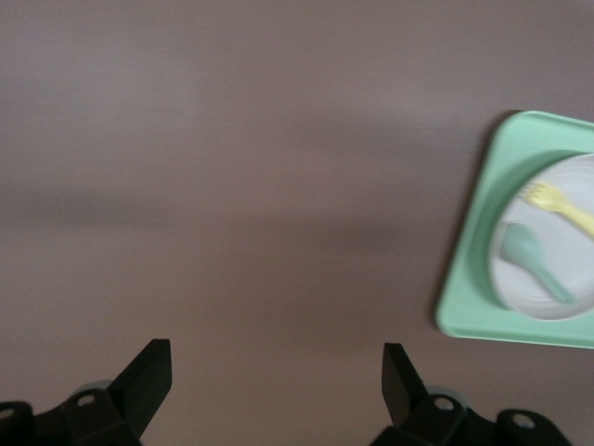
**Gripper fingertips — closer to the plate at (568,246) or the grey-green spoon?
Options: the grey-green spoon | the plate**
the grey-green spoon

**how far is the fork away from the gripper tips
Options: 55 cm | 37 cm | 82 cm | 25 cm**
37 cm

